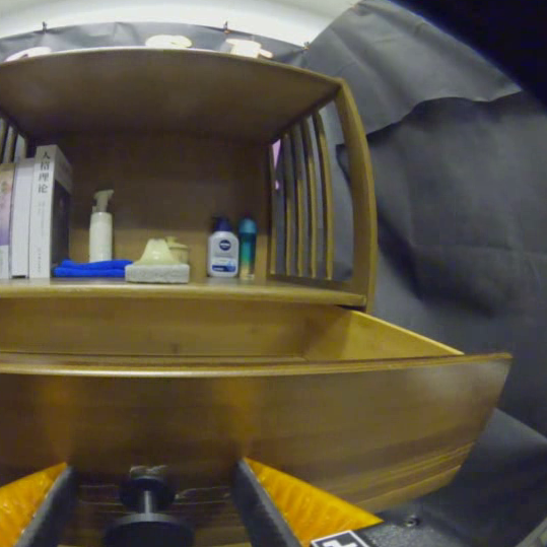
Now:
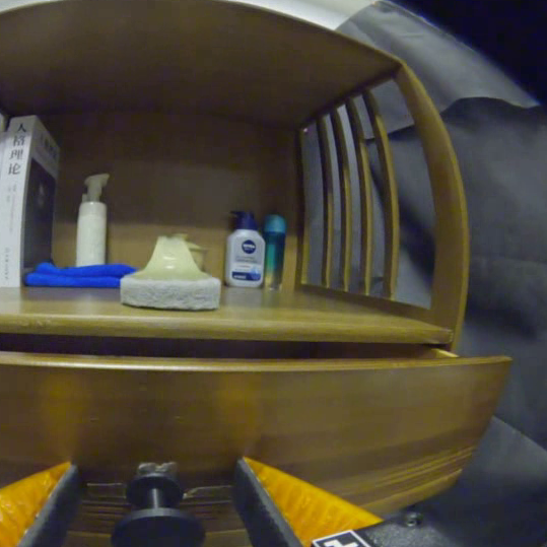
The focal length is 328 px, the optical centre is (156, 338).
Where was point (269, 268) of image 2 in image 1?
[243, 262]
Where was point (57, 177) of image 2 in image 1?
[71, 192]
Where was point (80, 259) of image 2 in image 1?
[93, 256]
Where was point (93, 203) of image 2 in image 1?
[101, 213]
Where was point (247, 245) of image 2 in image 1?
[223, 243]
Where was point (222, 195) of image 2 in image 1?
[204, 203]
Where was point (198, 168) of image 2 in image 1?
[184, 183]
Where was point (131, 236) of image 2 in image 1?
[132, 239]
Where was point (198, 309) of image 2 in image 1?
[173, 283]
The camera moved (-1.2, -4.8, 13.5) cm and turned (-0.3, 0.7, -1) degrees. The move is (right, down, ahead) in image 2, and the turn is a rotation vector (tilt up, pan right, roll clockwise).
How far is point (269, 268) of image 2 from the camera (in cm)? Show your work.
Same point in image 1: (243, 262)
Lens distortion: too large to triangulate
Depth ≈ 51.1 cm
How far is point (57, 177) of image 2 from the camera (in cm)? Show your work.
Same point in image 1: (71, 192)
Lens distortion: too large to triangulate
Depth ≈ 46.9 cm
